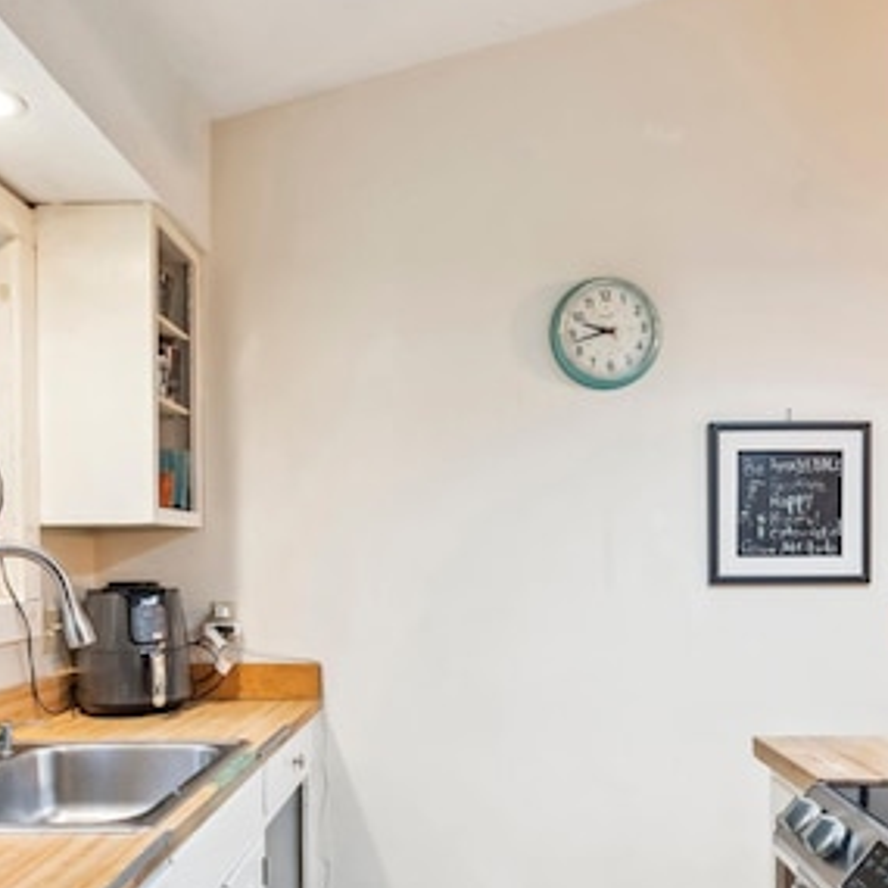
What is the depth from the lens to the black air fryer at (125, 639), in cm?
232.4
